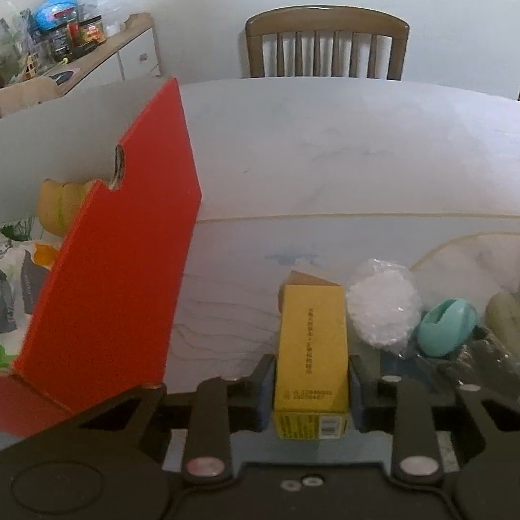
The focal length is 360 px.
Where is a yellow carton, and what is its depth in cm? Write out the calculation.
Position in the image: (312, 350)
Endpoints: (276, 357), (348, 357)
Span in the image = 348 - 276 = 72 px
Physical span ≈ 2.9 cm
Depth = focal length × physical span / span in the image = 360 × 2.9 / 72 = 14.5 cm
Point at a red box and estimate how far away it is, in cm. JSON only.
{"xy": [117, 258], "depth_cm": 13.8}
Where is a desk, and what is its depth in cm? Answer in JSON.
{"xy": [370, 151], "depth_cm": 32.8}
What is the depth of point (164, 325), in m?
0.193
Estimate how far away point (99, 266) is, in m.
0.123
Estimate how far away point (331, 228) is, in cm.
25.8
